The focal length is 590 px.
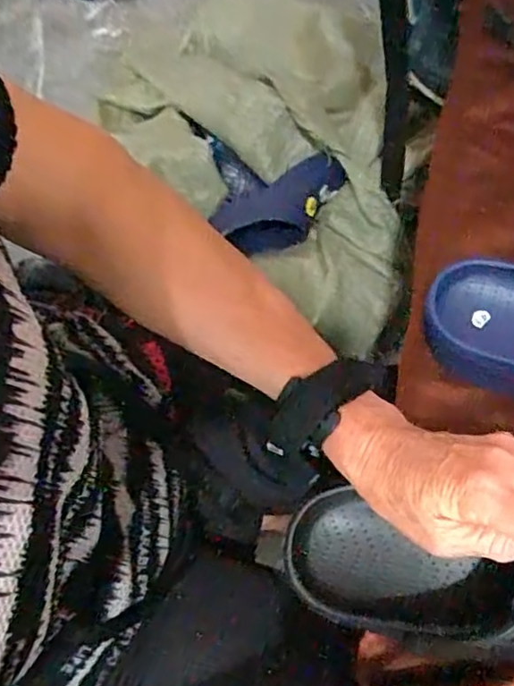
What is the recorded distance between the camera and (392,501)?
0.298m

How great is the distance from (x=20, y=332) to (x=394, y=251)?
0.814 m

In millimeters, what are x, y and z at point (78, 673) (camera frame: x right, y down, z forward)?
(-120, 230, 408)

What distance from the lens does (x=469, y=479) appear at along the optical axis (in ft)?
0.867

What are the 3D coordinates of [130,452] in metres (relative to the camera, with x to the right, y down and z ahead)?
(-0.087, 0.084, 0.451)

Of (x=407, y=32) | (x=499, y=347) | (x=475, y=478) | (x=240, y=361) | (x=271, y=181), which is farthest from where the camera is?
(x=271, y=181)

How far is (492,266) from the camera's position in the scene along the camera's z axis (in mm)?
401

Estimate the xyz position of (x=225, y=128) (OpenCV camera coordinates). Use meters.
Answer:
(-0.036, -0.356, 1.129)

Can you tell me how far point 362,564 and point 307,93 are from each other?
0.949 meters

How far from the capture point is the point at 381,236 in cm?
100.3

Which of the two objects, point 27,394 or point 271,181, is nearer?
point 27,394

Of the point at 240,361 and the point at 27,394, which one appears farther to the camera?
the point at 240,361

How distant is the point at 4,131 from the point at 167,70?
95.7 cm

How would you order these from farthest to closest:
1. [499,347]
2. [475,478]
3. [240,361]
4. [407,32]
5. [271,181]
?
[271,181]
[407,32]
[499,347]
[240,361]
[475,478]

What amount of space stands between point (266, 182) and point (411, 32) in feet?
1.216

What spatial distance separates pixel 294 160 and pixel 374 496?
2.797 feet

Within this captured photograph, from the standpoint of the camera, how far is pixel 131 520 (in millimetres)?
424

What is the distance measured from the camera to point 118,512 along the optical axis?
41.6 centimetres

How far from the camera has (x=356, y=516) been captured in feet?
1.171

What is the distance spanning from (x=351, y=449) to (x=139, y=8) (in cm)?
138.9

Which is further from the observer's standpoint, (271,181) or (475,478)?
(271,181)

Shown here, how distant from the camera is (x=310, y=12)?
3.705 ft

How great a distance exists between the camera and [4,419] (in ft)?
0.827
